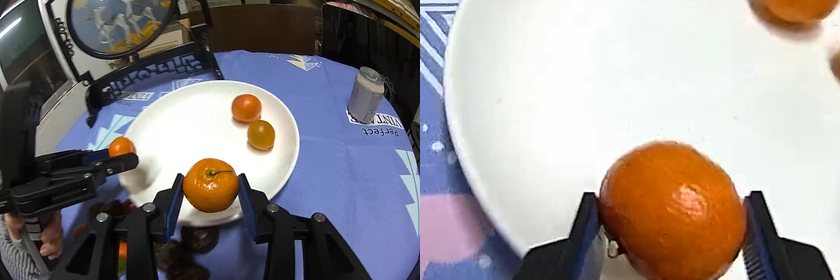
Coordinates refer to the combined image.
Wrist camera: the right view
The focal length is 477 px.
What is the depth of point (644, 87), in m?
0.217
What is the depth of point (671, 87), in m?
0.220
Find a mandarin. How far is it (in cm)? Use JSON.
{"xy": [673, 216], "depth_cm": 10.0}
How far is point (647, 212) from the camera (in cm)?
10.1
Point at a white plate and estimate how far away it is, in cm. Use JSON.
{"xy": [591, 45], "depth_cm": 22.2}
